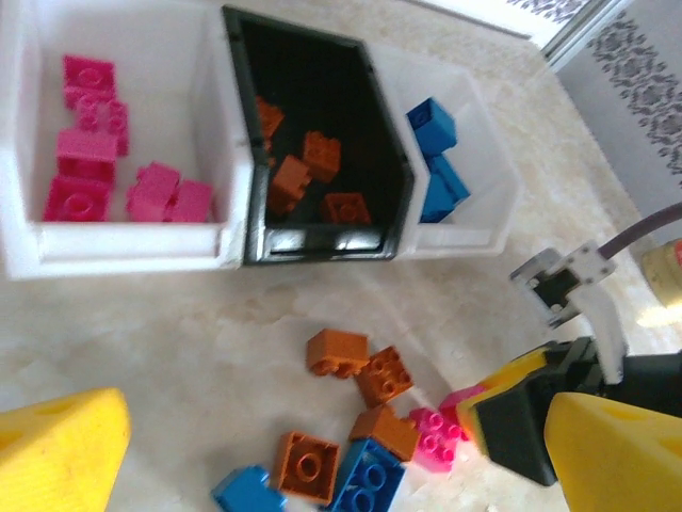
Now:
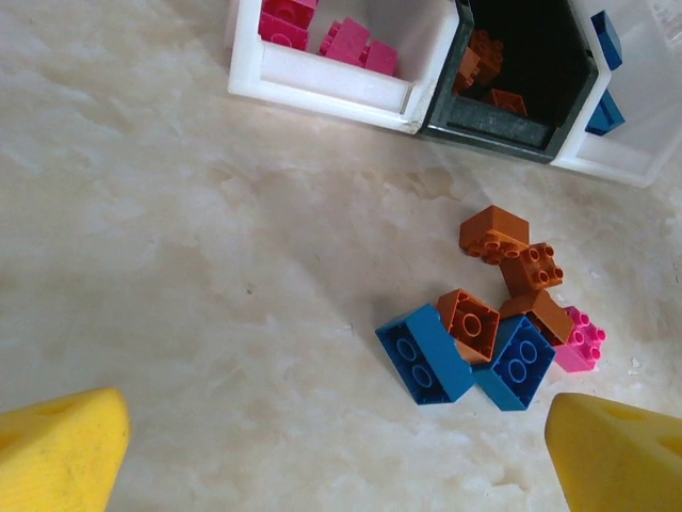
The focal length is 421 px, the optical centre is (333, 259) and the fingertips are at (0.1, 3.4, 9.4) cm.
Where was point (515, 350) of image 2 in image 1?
[360, 479]
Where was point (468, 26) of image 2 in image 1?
[264, 166]
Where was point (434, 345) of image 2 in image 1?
out of view
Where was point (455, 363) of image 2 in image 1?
out of view
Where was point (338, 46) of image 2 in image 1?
[141, 198]
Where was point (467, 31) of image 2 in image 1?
[264, 171]
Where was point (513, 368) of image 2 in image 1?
[358, 502]
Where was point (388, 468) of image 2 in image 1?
out of view
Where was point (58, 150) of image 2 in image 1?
out of view
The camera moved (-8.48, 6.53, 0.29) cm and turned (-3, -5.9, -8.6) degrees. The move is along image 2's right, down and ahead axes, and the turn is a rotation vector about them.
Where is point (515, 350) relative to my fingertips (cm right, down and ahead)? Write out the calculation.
Match in image 1: (360, 479)
Lens distortion: small
With the camera's turn undone = (360, 479) rotated by (3, 5.9, 8.6) degrees = (371, 458)
Parallax in x = 371 − 515 = -144 px
Pixels from centre = 371 − 333 = 38 px
Depth = (focal length × move right − pixels from centre × move ahead) / parallax = (421 × (-8.48) − 38 × 0.29) / (-144) = (-3570.08 − 11.02) / (-144) = -3581.1 / (-144) = 24.9 cm
Right of the camera = (x − centre x) × depth / focal length = (515 − 333) × 24.9 / 421 = 10.8 cm
Down from the camera = (y − centre y) × depth / focal length = (350 − 259) × 24.9 / 421 = 5.4 cm
Offset = (right, down, depth) − fingertips = (10.8, 5.4, 24.9) − (0.1, 3.4, 9.4) = (10.7, 2.0, 15.5) cm
Would closing now pinch that exact spot? no
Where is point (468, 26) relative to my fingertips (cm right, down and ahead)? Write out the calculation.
Match in image 1: (264, 166)
Lens distortion: small
With the camera's turn undone = (264, 166) rotated by (3, 5.9, 8.6) degrees = (323, 138)
Parallax in x = 323 − 468 = -145 px
Pixels from centre = 323 − 333 = -10 px
Depth = (focal length × move right − pixels from centre × move ahead) / parallax = (421 × (-8.48) − (-10) × 0.29) / (-145) = (-3570.08 − (-2.9)) / (-145) = -3567.18 / (-145) = 24.6 cm
Right of the camera ≈ 8.0 cm
Down from the camera ≈ -13.8 cm
Offset = (right, down, depth) − fingertips = (8.0, -13.8, 24.6) − (0.1, 3.4, 9.4) = (7.9, -17.2, 15.2) cm
Would closing now pinch that exact spot? no
